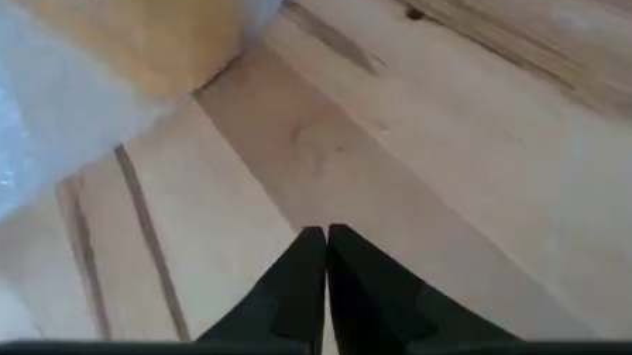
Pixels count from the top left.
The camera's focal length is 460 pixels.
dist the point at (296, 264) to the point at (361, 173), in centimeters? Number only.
8.9
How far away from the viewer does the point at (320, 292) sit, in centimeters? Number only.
7.2
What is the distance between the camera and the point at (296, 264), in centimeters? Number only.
8.1
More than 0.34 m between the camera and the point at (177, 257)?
nope
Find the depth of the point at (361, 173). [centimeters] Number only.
16.6
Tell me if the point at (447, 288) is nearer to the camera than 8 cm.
nope
